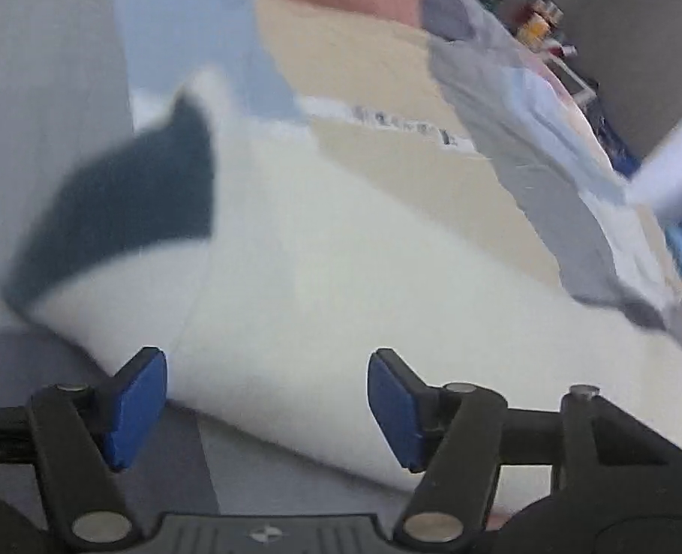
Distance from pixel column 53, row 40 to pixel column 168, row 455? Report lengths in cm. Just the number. 31.4
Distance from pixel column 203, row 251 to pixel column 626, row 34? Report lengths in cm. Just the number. 142.5
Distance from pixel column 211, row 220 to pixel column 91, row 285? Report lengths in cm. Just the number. 5.9
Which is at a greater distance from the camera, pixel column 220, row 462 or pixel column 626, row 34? pixel column 626, row 34
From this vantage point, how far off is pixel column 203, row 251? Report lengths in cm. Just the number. 23.3
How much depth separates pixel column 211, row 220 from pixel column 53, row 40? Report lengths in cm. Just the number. 11.8
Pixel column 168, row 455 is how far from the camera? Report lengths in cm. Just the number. 24.6
